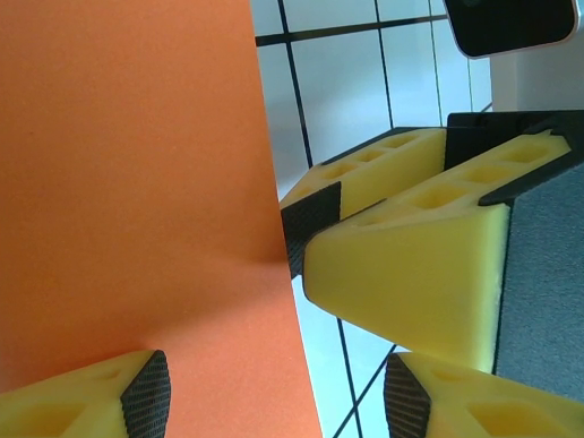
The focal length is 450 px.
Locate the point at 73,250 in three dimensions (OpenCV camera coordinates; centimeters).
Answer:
(-3.8, 0.6, 7.6)

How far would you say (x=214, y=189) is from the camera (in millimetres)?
89

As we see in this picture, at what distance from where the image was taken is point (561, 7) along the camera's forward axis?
0.369 ft

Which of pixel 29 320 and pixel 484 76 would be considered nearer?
pixel 29 320

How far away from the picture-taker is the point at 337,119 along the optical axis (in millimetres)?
232

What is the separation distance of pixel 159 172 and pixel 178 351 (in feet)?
0.123

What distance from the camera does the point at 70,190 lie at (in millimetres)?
74

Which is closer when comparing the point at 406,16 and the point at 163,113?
the point at 163,113

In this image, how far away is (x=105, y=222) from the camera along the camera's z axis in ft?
0.256

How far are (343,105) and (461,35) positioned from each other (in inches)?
3.92

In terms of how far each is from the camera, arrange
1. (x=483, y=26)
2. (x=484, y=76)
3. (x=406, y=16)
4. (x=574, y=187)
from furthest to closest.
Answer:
1. (x=484, y=76)
2. (x=406, y=16)
3. (x=483, y=26)
4. (x=574, y=187)

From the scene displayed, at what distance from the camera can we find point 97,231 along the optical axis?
7.8cm

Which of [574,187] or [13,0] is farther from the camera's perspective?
[574,187]

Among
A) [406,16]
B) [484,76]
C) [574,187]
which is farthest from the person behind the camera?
[484,76]

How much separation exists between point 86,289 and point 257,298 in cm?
3.7

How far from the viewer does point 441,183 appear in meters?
0.098

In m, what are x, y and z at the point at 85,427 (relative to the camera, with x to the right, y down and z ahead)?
(-0.029, 0.029, 0.061)

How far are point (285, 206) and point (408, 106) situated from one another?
0.728 ft

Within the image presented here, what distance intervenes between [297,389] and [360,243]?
0.048m

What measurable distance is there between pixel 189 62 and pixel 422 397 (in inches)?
2.77

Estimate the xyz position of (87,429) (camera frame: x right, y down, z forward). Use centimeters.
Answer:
(-2.8, 2.9, 6.1)

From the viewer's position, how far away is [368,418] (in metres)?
0.272

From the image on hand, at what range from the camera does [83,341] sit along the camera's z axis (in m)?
0.081
